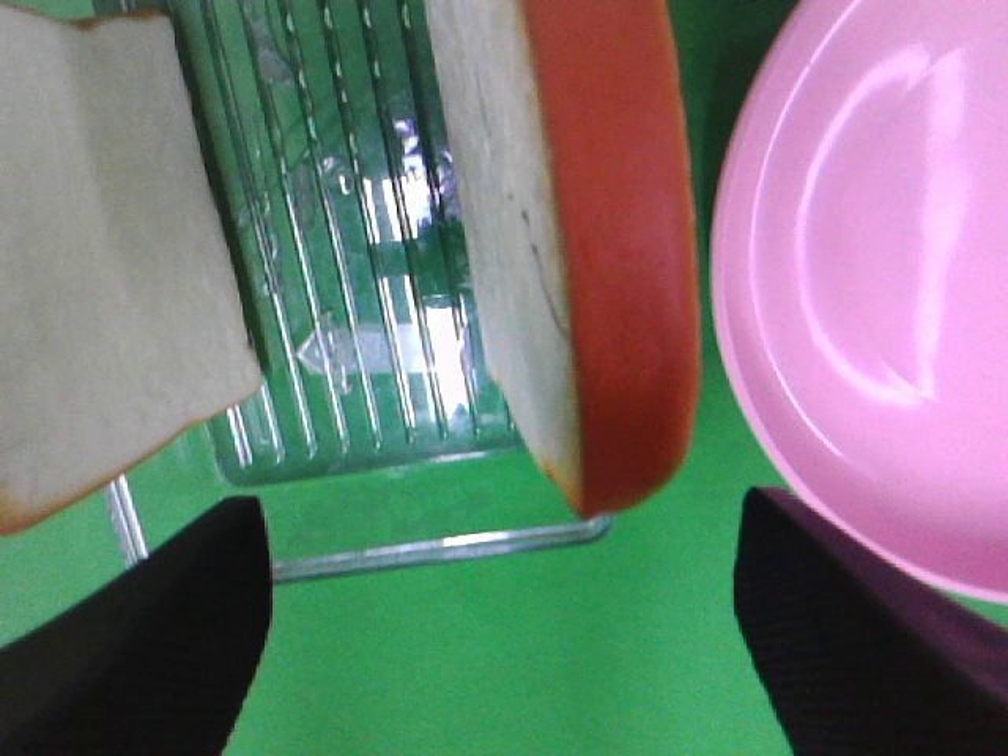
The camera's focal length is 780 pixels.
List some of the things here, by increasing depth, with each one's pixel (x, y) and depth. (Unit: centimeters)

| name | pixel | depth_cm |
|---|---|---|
| bread slice | [566, 126] | 9.6 |
| bread slice | [123, 329] | 18.3 |
| pink plate | [860, 232] | 22.6 |
| green tray | [322, 128] | 22.9 |

